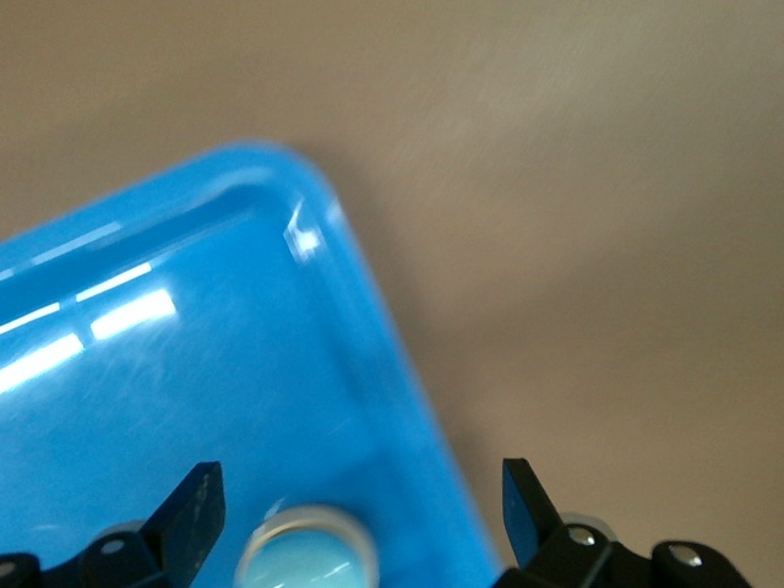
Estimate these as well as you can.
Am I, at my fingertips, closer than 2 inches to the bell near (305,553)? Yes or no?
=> no
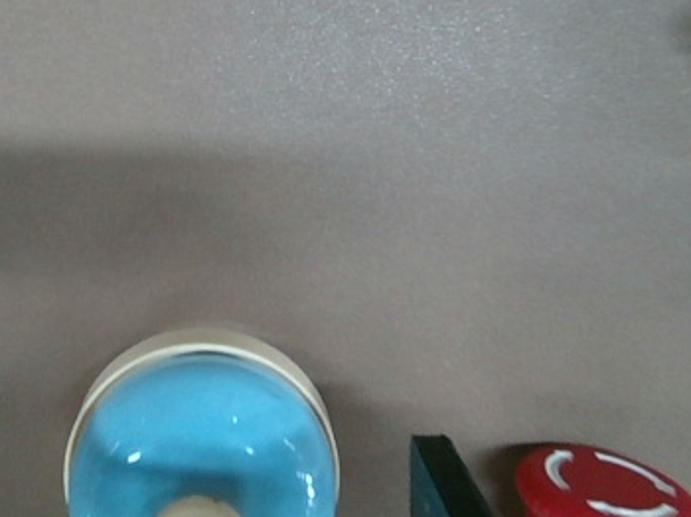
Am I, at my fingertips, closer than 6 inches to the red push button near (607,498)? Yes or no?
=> yes
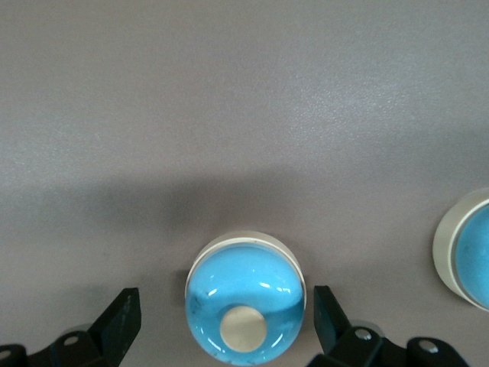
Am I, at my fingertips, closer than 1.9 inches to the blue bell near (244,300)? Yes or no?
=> yes
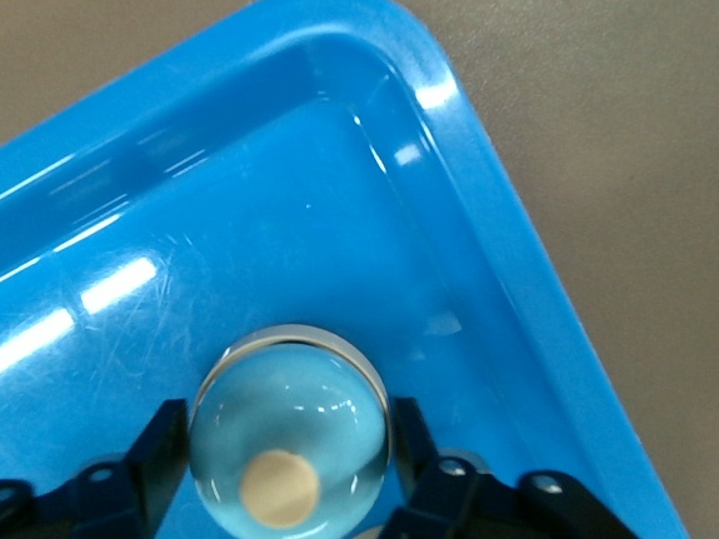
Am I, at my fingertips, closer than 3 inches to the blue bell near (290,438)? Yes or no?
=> yes
